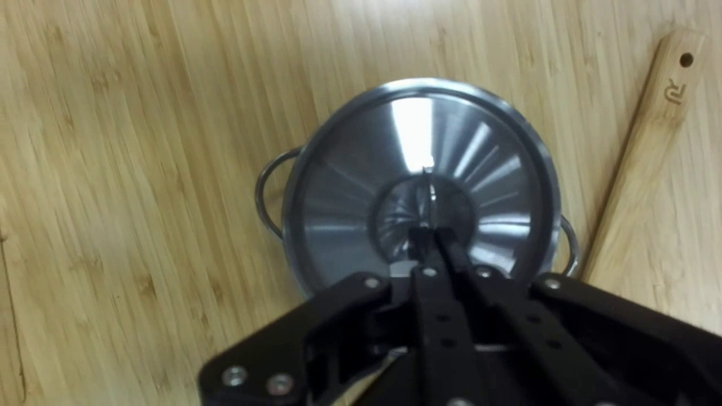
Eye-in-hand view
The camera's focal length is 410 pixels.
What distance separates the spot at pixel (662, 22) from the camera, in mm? About 226 mm from the camera.
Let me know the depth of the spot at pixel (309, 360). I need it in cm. 9.4 cm from the camera.
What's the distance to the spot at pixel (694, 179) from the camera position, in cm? 23.7 cm.
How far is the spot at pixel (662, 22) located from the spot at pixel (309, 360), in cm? 25.8 cm or so.
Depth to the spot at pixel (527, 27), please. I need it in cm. Close to 22.3 cm.
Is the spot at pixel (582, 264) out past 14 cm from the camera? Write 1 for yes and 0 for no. 1
